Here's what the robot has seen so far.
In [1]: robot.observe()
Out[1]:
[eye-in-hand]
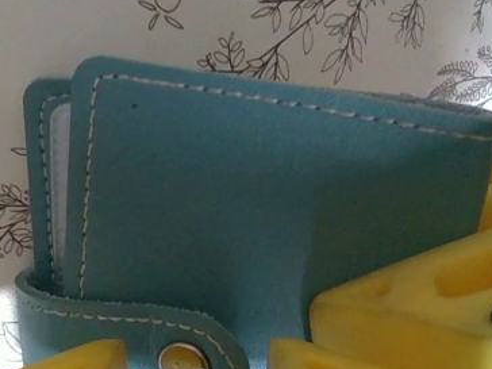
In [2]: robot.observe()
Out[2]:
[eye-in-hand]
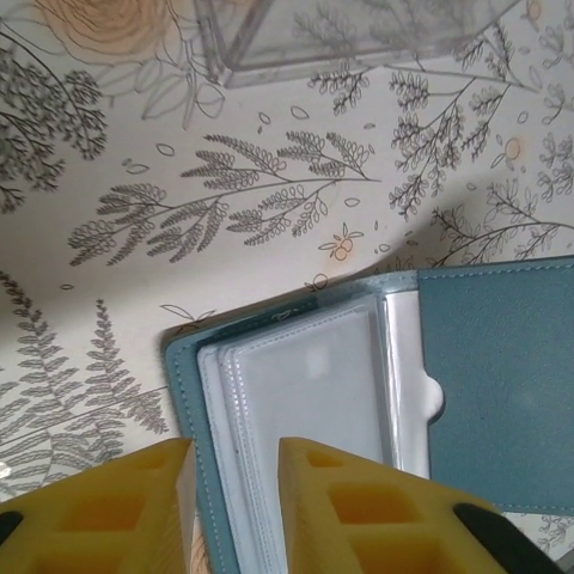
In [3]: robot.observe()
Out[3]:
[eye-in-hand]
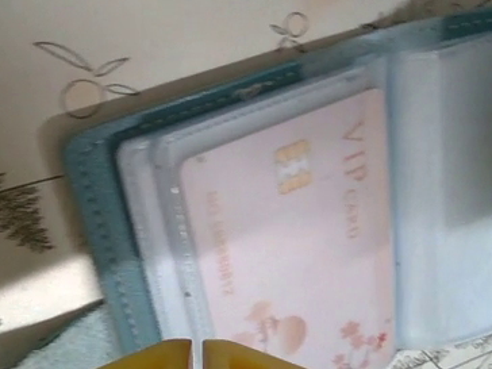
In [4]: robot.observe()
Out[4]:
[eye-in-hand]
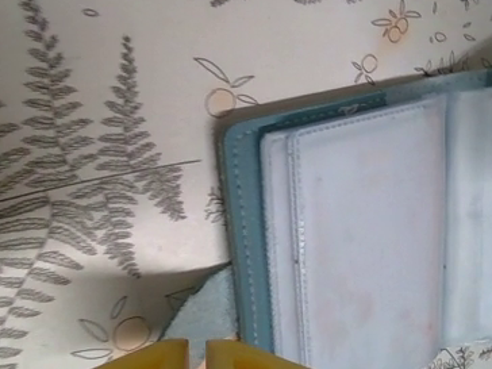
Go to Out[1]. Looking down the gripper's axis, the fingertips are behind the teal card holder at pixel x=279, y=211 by 0.6 centimetres.
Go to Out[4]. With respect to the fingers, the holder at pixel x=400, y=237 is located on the right.
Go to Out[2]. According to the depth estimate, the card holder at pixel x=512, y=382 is 17.0 centimetres from the camera.
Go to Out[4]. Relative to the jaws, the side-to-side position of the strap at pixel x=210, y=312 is 0.4 centimetres right.
